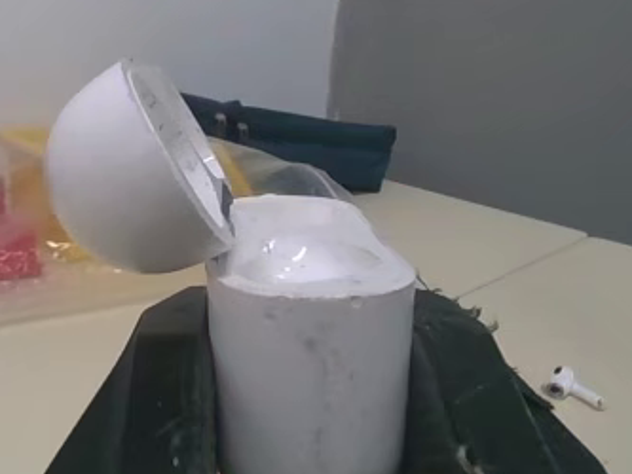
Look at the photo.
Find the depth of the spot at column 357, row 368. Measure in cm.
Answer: It's roughly 7.0 centimetres from the lens.
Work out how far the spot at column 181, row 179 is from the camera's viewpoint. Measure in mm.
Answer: It's about 70 millimetres away.
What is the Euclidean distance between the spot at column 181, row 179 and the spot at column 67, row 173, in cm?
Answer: Somewhere around 1.1 centimetres.
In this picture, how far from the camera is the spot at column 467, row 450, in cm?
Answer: Its depth is about 6.4 centimetres.
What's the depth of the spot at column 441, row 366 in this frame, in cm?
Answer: The depth is 7.3 centimetres.
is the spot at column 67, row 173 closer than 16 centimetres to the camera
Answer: yep
